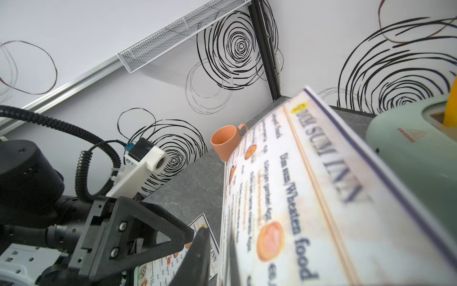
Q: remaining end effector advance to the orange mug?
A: 35.2 centimetres
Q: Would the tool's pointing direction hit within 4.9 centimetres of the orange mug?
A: nope
